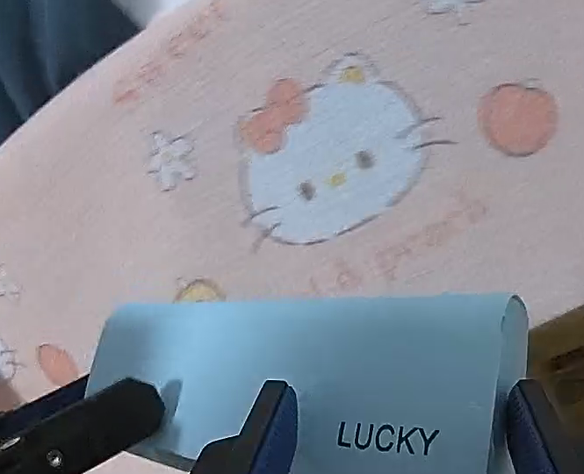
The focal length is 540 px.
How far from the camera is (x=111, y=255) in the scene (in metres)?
0.58

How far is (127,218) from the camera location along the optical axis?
1.863ft

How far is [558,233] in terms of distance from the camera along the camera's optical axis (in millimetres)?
436

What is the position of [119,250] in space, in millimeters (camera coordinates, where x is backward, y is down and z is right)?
(-578, 14, -191)

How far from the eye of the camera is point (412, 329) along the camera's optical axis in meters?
0.13

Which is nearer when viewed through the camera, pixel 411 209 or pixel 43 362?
pixel 411 209

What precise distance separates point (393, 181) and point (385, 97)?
0.08m

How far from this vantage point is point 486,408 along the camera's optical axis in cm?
10.6

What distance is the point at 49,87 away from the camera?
2.121ft

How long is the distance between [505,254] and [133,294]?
0.39m

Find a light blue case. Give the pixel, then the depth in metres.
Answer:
(385, 405), 0.118 metres

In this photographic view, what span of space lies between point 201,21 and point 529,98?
1.057 ft

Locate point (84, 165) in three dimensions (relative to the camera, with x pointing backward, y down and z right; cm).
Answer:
(-57.1, -7.9, -23.4)

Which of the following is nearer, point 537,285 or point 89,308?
point 537,285

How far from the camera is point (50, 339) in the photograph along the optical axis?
63.8 centimetres

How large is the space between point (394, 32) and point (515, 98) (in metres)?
0.12

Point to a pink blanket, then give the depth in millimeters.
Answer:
(393, 71), 466 millimeters

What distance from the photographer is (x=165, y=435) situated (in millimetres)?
153

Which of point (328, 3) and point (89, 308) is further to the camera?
point (89, 308)
